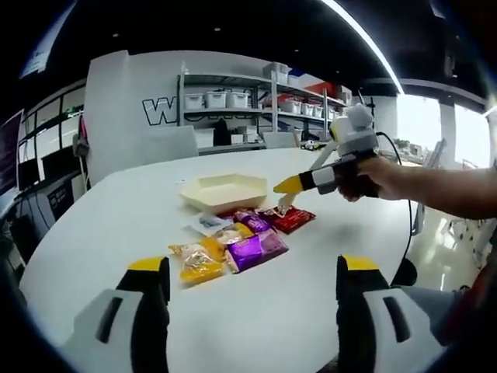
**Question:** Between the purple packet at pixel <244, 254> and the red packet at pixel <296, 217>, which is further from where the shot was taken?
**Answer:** The more distant is the red packet.

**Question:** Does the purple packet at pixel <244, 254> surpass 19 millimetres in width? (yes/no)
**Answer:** yes

